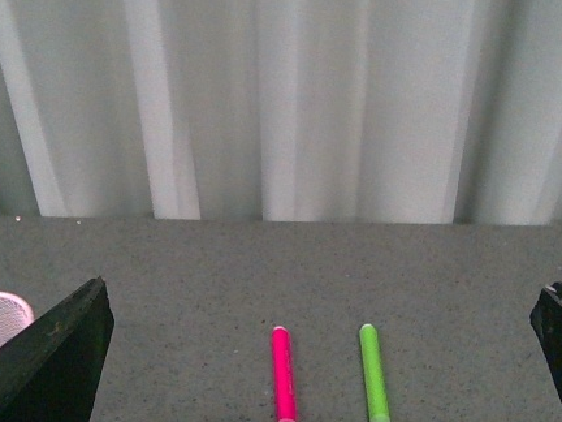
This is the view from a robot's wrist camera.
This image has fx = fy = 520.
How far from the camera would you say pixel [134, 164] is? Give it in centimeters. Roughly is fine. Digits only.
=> 68
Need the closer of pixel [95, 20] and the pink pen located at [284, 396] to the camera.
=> pink pen located at [284, 396]
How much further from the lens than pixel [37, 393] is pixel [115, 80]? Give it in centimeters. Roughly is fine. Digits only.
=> 54
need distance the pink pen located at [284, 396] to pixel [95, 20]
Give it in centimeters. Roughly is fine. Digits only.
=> 44
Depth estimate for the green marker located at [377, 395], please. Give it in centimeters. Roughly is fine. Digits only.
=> 42
